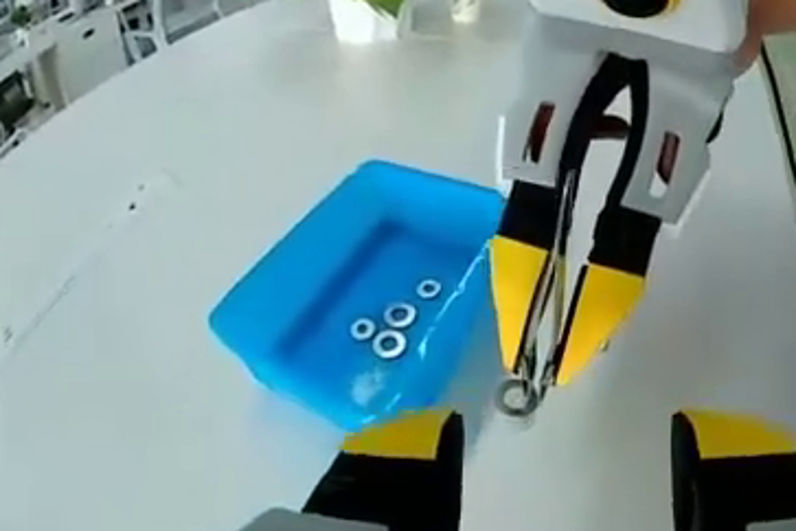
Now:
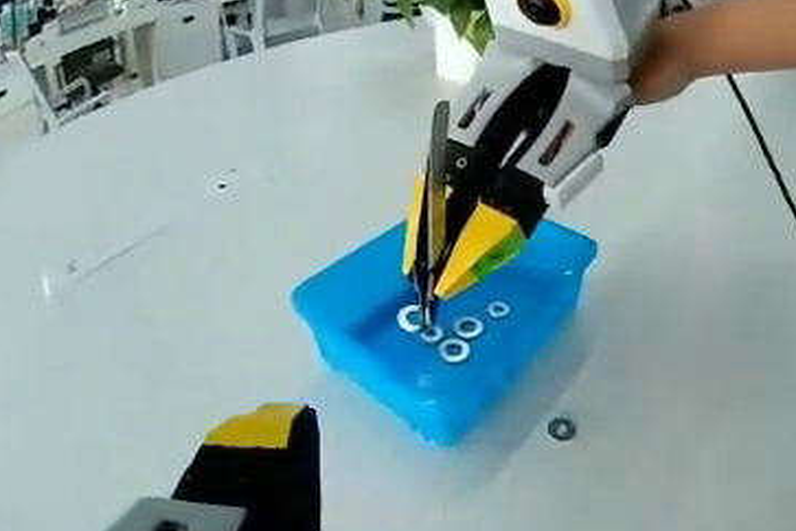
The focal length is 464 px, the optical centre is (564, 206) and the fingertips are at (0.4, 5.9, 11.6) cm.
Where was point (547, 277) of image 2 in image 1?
[471, 243]
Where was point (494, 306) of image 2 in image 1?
[424, 285]
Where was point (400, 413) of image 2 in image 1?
[344, 427]
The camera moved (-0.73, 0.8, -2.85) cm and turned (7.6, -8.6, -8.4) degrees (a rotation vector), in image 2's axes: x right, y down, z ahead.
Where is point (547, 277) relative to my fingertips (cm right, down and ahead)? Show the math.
Match in image 1: (471, 243)
Lens distortion: small
Without the rotation = (471, 243) rotated by (-7.6, 8.6, 8.4) degrees = (532, 296)
Disparity in y = 296 - 277 = 19 px
Pixels from centre = 296 - 206 = 90 px
Depth = (focal length * move down - pixels from centre * move ahead) / disparity = (464 * 0.8 - 90 * (-2.85)) / 19 = (371.2 - (-256.5)) / 19 = 627.7 / 19 = 33.0 cm
Right of the camera = (x - centre x) * depth / focal length = (547 - 564) * 33.0 / 464 = -1.2 cm
Down from the camera = (y - centre y) * depth / focal length = (277 - 206) * 33.0 / 464 = 5.0 cm
From the fingertips = (right, down, depth) - fingertips = (-1.2, 5.0, 33.0) - (0.4, 5.9, 11.6) = (-1.6, -0.9, 21.4) cm
Between the fingers? no
